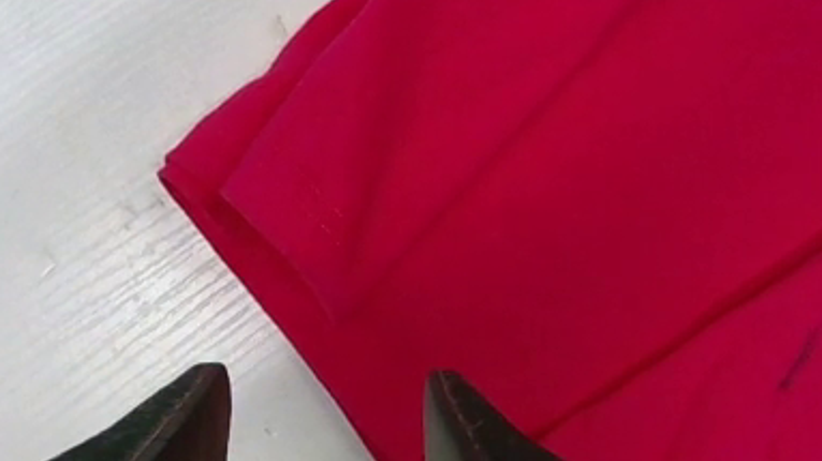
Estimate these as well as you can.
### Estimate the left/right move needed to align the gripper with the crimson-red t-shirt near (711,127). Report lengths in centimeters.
Right by 11.6 cm

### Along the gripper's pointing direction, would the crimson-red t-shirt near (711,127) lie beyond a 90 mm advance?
Yes

